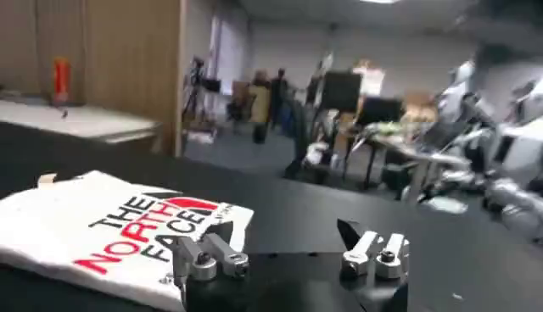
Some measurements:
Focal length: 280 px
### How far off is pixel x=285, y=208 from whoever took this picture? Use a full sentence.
Along the camera's viewing axis, pixel x=285, y=208 is 0.514m out.

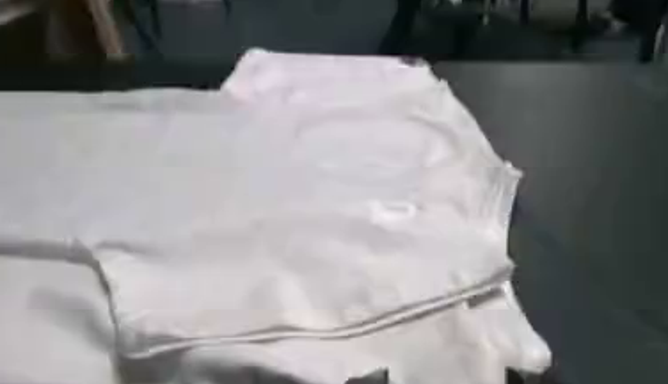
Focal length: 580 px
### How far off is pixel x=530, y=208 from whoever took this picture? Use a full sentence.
Along the camera's viewing axis, pixel x=530, y=208 is 0.350m out.

